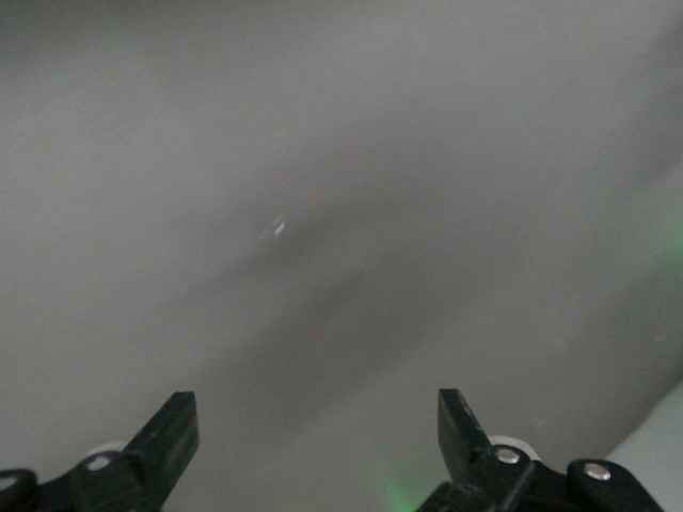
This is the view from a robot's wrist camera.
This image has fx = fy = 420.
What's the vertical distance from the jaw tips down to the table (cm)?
32.0 cm
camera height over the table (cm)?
45.7 cm
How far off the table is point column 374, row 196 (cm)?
0.0 cm
